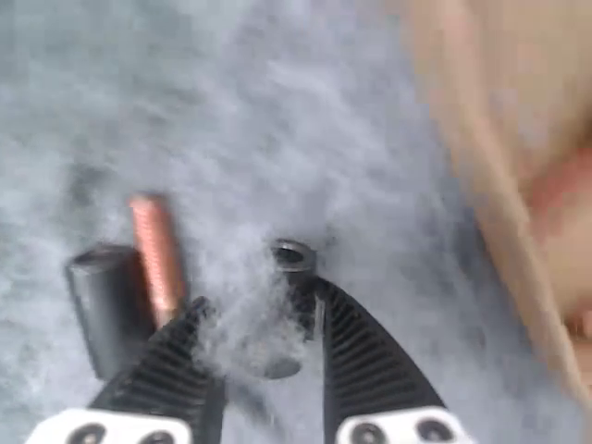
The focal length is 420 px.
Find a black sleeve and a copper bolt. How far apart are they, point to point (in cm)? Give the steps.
Black sleeve: pixel (293, 258), depth ≈ 11.8 cm
Copper bolt: pixel (155, 258), depth ≈ 11.8 cm
Offset in the image plane ≈ 3.9 cm
Depth offset = 11.8 − 11.8 = 0.0 cm
Distance = √(offset in the image plane² + depth offset²) = √(3.9² + 0.0²) = 3.9 cm
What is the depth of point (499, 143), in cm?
11.9
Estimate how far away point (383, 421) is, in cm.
7.9
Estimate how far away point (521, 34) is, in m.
0.11
